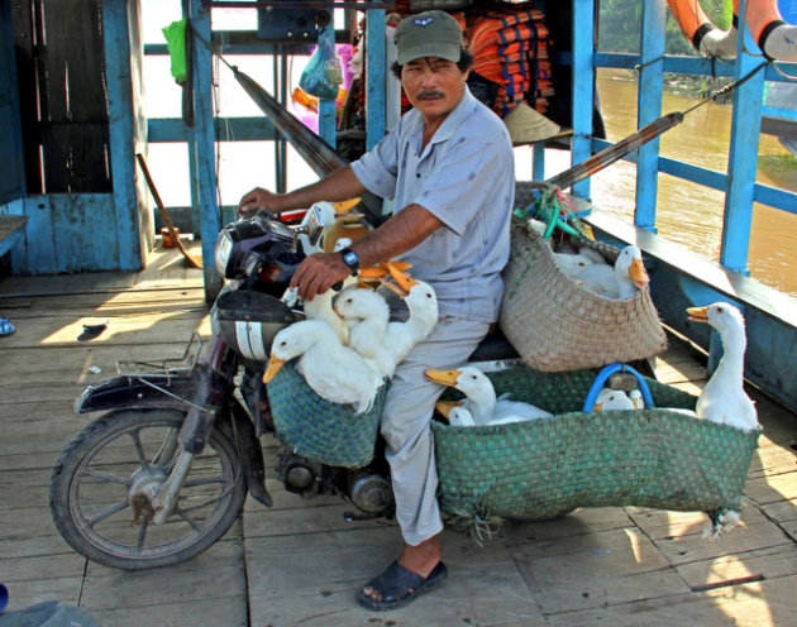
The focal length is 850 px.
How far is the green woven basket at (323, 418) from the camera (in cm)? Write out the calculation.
Edges: (266, 390), (381, 416)
Physical size ~ 32.4 cm
Size in the image = sqrt((381 - 266)**2 + (416 - 390)**2) = 118 px
Depth = focal length * physical size / size in the image = 850 * 32.4 / 118 = 233.4 cm
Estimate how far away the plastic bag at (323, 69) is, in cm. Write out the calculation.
Edges: (326, 40), (326, 99)
Physical size ~ 29.3 cm
Size in the image = 99 - 40 = 59 px
Depth = focal length * physical size / size in the image = 850 * 29.3 / 59 = 422.1 cm
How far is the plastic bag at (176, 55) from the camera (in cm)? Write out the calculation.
Edges: (178, 20), (179, 85)
Physical size ~ 35.3 cm
Size in the image = sqrt((179 - 178)**2 + (85 - 20)**2) = 65 px
Depth = focal length * physical size / size in the image = 850 * 35.3 / 65 = 461.6 cm
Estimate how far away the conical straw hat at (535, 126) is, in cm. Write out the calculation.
Edges: (512, 109), (555, 137)
Physical size ~ 30.4 cm
Size in the image = sqrt((555 - 512)**2 + (137 - 109)**2) = 51 px
Depth = focal length * physical size / size in the image = 850 * 30.4 / 51 = 506.7 cm
